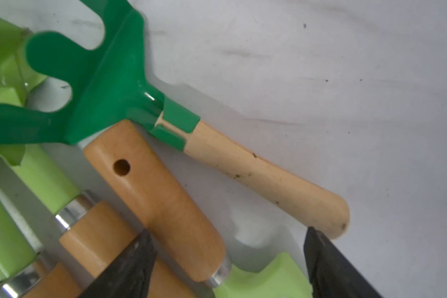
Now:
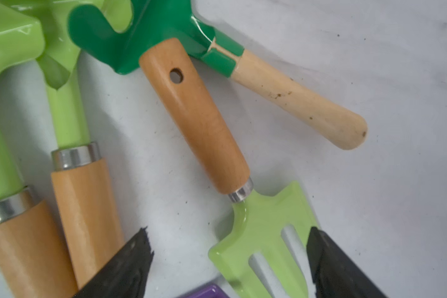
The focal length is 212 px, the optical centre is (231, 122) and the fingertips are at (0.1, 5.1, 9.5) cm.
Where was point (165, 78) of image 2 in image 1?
[111, 170]
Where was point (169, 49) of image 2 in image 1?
[114, 139]
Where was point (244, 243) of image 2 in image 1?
out of view
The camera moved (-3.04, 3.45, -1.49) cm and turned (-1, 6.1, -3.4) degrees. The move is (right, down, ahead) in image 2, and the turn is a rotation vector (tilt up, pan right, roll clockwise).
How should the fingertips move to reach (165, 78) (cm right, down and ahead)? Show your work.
Match in image 1: (111, 170)
Lens distortion: small
With the camera's turn undone = (111, 170) rotated by (1, -6.1, 3.4) degrees = (77, 161)
Disparity in x = 77 − 165 = -88 px
Pixels from centre = 77 − 231 = -154 px
Depth = (focal length × move right − pixels from centre × move ahead) / disparity = (212 × (-3.04) − (-154) × (-1.49)) / (-88) = (-644.48 − 229.46) / (-88) = -873.94 / (-88) = 9.9 cm
Right of the camera ≈ -3.1 cm
Down from the camera ≈ -1.9 cm
From the fingertips = (right, down, depth) − fingertips = (-3.1, -1.9, 9.9) − (0.1, 5.1, 9.5) = (-3.2, -7.0, 0.4) cm
If I closed now, would that point be between the fingertips? no
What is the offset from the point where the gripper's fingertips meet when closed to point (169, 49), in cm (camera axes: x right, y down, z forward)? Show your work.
Match in image 1: (114, 139)
Lens distortion: small
With the camera's turn undone = (114, 139) rotated by (1, -6.1, 3.4) degrees = (82, 128)
Disparity in x = 82 − 169 = -87 px
Pixels from centre = 82 − 231 = -149 px
Depth = (focal length × move right − pixels from centre × move ahead) / disparity = (212 × (-3.04) − (-149) × (-1.49)) / (-87) = (-644.48 − 222.01) / (-87) = -866.49 / (-87) = 10.0 cm
Right of the camera ≈ -2.9 cm
Down from the camera ≈ -3.2 cm
From the fingertips = (right, down, depth) − fingertips = (-2.9, -3.2, 10.0) − (0.1, 5.1, 9.5) = (-3.0, -8.3, 0.5) cm
If I closed now, would that point be between the fingertips? no
